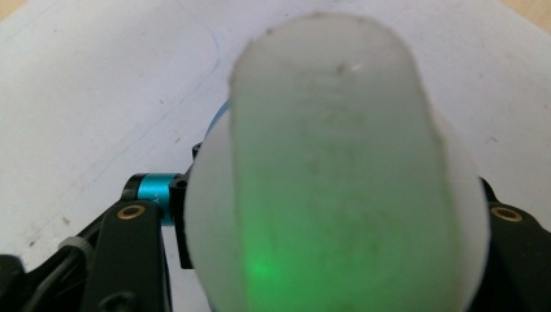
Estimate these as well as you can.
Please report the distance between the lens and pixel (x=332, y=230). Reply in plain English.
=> The distance from the camera to pixel (x=332, y=230) is 6.2 centimetres.
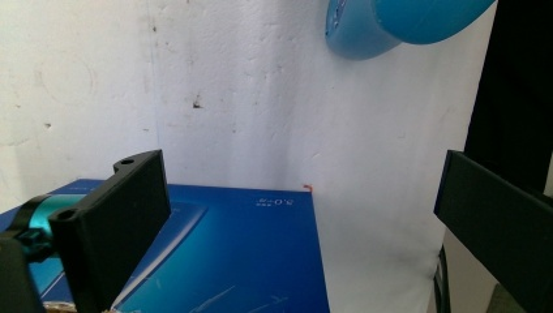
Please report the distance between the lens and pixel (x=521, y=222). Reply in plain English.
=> The distance from the camera to pixel (x=521, y=222) is 6.8 centimetres.
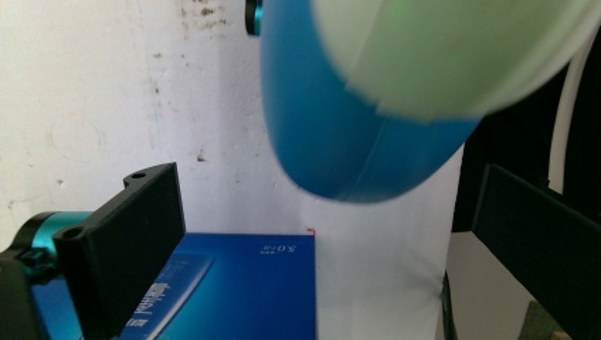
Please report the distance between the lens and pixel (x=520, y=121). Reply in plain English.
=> The distance from the camera to pixel (x=520, y=121) is 34.2 centimetres.
